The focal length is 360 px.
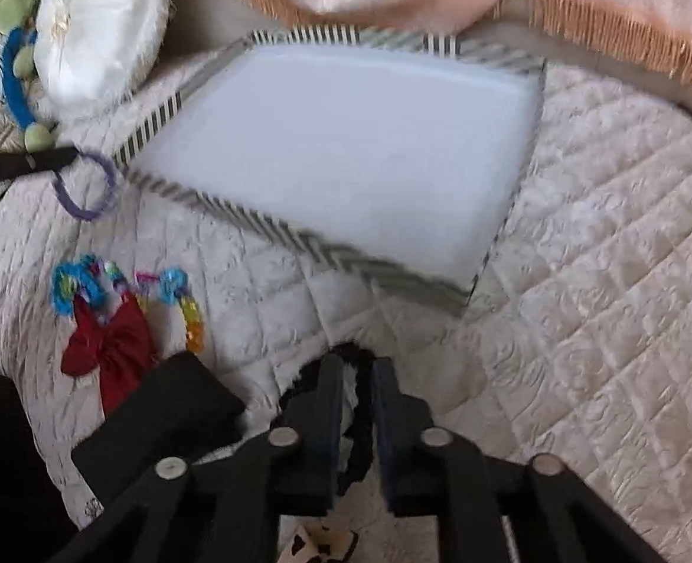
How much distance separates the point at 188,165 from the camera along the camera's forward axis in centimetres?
29.0

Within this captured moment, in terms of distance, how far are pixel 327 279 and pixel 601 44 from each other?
0.333 meters

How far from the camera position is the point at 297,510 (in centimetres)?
6.5

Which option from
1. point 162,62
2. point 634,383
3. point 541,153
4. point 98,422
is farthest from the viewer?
point 162,62

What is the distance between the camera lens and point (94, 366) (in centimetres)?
20.7

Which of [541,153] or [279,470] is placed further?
[541,153]

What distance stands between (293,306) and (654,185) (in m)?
0.274

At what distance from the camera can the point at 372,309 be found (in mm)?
196

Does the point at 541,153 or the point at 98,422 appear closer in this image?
the point at 98,422

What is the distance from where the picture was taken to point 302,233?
18.7cm

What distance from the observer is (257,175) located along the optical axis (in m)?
0.263

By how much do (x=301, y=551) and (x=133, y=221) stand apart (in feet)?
0.951

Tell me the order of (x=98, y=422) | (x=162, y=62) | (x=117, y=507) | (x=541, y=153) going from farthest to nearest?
(x=162, y=62), (x=541, y=153), (x=98, y=422), (x=117, y=507)

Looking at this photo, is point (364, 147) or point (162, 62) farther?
point (162, 62)

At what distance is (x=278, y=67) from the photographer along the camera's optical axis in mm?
342

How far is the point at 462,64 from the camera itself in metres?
0.260

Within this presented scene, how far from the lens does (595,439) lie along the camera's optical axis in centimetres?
13.5

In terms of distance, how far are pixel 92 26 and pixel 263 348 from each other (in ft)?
1.737

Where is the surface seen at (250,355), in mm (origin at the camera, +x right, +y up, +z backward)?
(-54, -42, -197)

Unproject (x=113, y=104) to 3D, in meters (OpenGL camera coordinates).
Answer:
(-0.360, 0.269, -0.423)

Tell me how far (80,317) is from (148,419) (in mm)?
107

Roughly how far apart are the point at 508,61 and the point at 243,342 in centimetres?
29.0

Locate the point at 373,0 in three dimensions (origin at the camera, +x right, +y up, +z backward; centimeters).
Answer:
(2.6, 27.7, -27.7)
